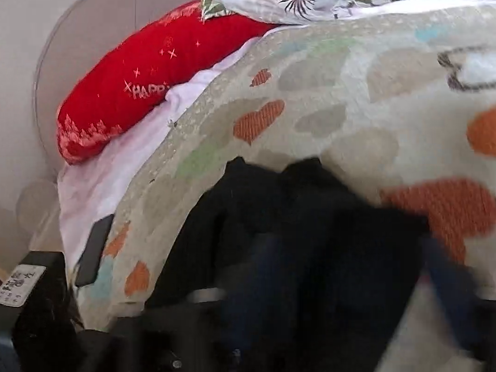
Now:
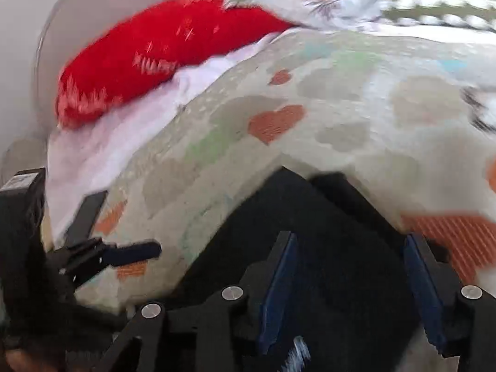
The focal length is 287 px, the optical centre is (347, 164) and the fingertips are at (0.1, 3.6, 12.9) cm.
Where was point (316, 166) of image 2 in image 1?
[295, 155]
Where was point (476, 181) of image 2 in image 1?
[457, 145]
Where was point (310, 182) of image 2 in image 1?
[286, 172]
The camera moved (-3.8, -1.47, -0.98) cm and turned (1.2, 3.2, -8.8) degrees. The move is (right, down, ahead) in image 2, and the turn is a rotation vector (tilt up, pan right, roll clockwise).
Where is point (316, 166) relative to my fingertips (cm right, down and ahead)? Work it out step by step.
Match in image 1: (295, 155)
Lens distortion: small
Corrected for the turn = (295, 155) rotated by (-1.2, -3.2, 8.8) degrees = (280, 152)
Parallax in x = 280 - 316 = -36 px
Pixels from centre = 280 - 347 = -67 px
Depth = (focal length * move right - pixels from centre * move ahead) / parallax = (287 * (-3.8) - (-67) * (-0.98)) / (-36) = (-1090.6 - 65.66) / (-36) = -1156.26 / (-36) = 32.1 cm
Right of the camera = (x - centre x) * depth / focal length = (316 - 347) * 32.1 / 287 = -3.5 cm
Down from the camera = (y - centre y) * depth / focal length = (166 - 164) * 32.1 / 287 = 0.2 cm
Offset = (right, down, depth) - fingertips = (-3.5, 0.2, 32.1) - (0.1, 3.6, 12.9) = (-3.6, -3.4, 19.2) cm
Is that point where the fingertips would close? no
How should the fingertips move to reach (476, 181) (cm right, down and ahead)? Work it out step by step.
Match in image 1: (457, 145)
Lens distortion: too large to triangulate
Depth ~ 24.6 cm
Right of the camera ~ 11.9 cm
Down from the camera ~ 1.6 cm
Offset = (right, down, depth) - fingertips = (11.9, 1.6, 24.6) - (0.1, 3.6, 12.9) = (11.8, -2.0, 11.7) cm
Is that point where the fingertips would close? no
